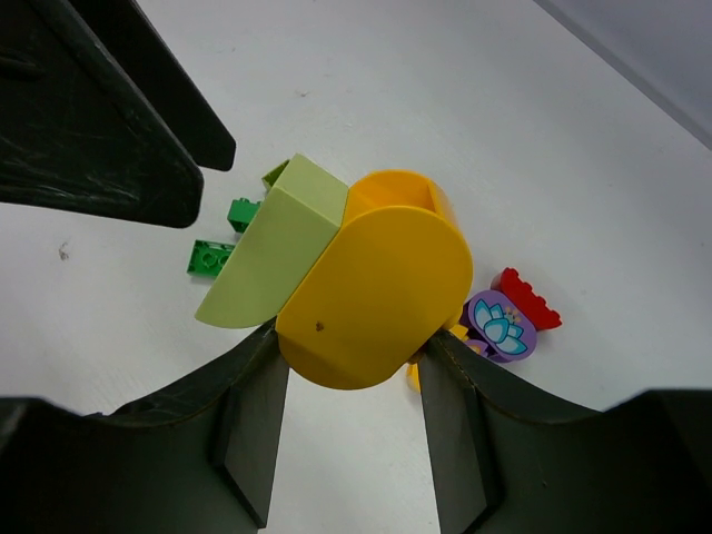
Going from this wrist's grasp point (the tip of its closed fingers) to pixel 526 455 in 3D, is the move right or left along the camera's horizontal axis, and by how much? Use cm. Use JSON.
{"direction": "right", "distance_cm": 2.1}

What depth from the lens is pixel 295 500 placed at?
1.109ft

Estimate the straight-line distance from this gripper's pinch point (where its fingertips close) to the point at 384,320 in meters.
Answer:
0.031

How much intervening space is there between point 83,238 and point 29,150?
36.8 centimetres

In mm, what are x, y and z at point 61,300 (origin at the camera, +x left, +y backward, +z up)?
(254, -379, -31)

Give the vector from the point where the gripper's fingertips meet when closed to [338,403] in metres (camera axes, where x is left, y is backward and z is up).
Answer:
(0.011, -0.211, -0.092)

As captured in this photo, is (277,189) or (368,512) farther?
(368,512)

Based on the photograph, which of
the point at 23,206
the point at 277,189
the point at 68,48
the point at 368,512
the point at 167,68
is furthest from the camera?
the point at 23,206

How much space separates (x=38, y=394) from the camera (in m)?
0.356

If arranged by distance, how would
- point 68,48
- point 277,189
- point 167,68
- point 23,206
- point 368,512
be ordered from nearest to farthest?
1. point 68,48
2. point 277,189
3. point 167,68
4. point 368,512
5. point 23,206

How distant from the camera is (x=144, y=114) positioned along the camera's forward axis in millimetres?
82

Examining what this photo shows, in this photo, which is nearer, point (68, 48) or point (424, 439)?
point (68, 48)

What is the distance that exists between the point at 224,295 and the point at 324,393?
263 mm

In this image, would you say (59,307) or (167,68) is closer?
(167,68)

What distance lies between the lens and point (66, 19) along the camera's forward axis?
0.073 m

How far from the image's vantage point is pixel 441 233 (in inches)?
4.20

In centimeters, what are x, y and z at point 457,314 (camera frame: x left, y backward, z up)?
(-2.9, -12.1, -1.3)

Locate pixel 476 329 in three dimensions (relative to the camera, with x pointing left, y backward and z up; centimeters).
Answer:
(-9.9, -35.0, -5.2)

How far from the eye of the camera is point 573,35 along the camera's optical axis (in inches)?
18.93

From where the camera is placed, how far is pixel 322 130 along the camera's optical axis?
0.435m

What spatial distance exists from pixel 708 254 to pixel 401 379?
0.313 meters

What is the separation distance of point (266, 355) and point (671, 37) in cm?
52.2

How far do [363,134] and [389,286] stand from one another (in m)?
0.347

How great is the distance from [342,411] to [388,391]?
4.2 cm

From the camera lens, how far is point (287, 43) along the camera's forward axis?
0.465 metres

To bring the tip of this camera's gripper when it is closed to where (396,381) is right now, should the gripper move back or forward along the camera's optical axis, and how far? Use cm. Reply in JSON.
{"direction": "forward", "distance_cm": 21.7}

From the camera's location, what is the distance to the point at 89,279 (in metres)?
0.385
